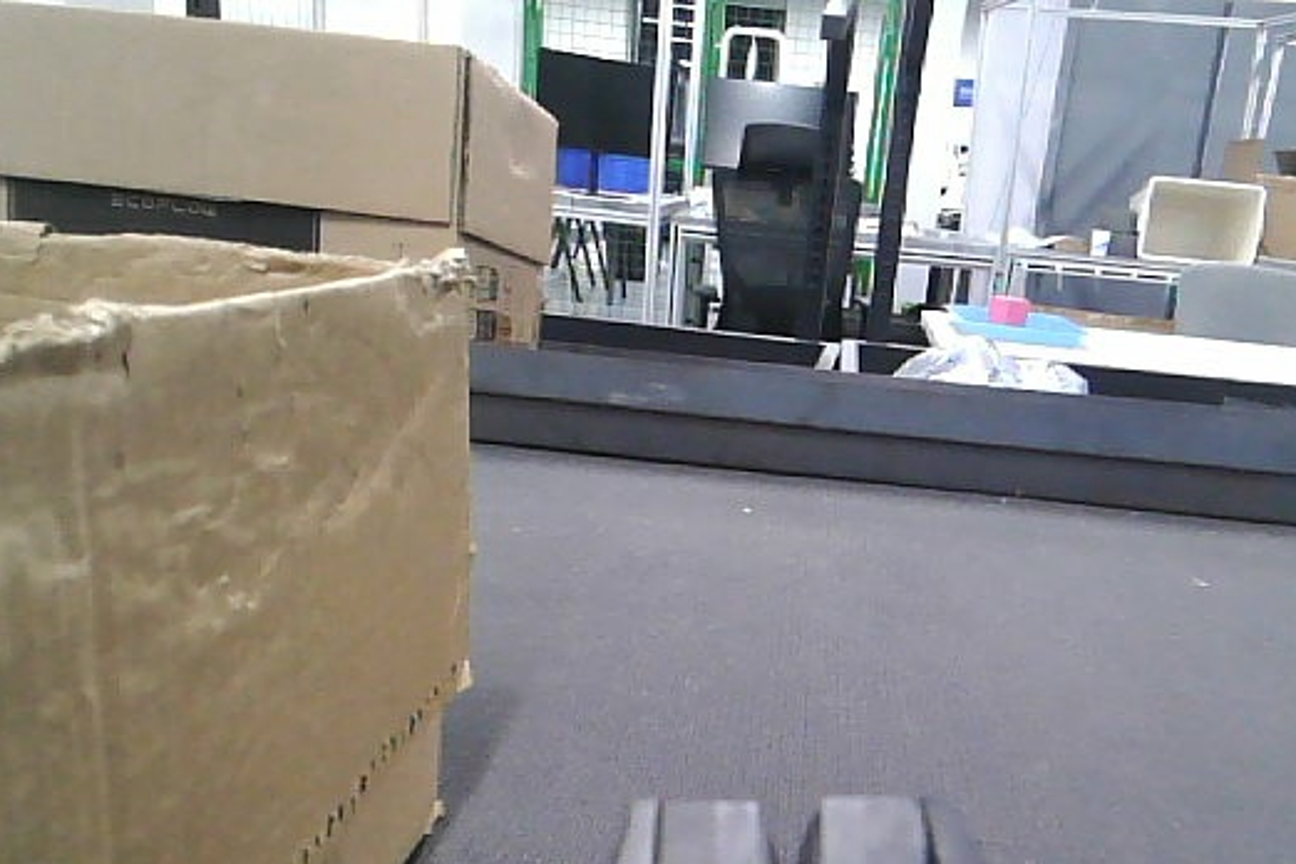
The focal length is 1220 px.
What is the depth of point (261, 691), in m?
0.273
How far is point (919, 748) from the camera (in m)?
0.524
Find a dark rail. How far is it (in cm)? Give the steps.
Pixel: (1036, 435)
Edges: (1022, 494), (1032, 393)
Size in the image = √((1032 − 1022)² + (494 − 393)²) = 101 px
Real size ≈ 7.9 cm
Distance from the camera = focal length × real size / size in the image = 1220 × 7.9 / 101 = 95.4 cm
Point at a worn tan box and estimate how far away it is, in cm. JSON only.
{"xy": [219, 674], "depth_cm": 24.4}
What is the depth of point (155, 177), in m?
0.911
